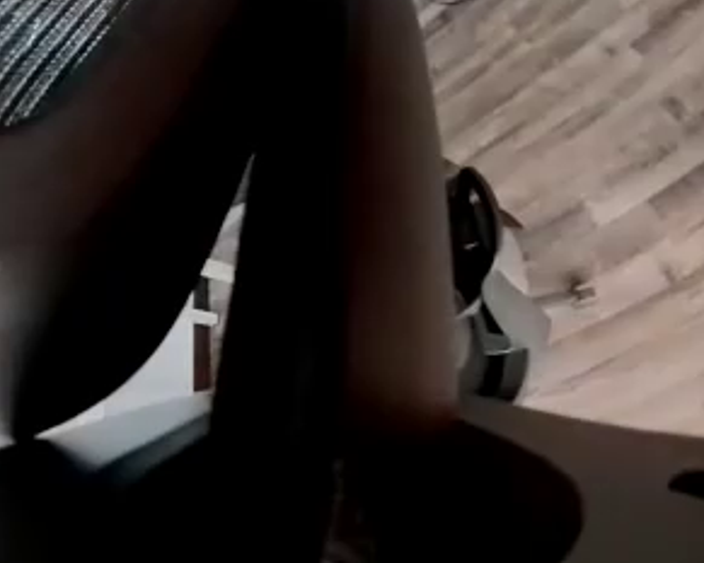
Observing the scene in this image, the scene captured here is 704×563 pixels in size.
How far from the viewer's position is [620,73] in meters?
0.772

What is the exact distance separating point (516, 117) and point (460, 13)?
563mm

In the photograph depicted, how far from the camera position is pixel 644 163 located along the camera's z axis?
2.428ft

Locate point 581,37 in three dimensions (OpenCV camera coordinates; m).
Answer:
(0.706, -0.689, 0.843)

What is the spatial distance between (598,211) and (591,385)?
1.360 ft

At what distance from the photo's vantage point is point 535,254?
915 millimetres

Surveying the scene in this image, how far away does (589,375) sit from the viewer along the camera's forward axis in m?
0.790

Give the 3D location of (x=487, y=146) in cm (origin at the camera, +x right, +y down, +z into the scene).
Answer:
(42.3, -40.3, 104.0)

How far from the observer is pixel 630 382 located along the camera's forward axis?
28.58 inches

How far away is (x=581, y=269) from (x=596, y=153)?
0.304 m

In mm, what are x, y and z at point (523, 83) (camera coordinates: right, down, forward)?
(543, -588, 967)

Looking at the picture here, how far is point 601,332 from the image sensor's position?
78.7 cm

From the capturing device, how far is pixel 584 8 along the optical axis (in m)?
0.832

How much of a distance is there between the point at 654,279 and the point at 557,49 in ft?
2.348

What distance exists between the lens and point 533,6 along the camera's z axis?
3.104ft

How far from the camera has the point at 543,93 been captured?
924 millimetres
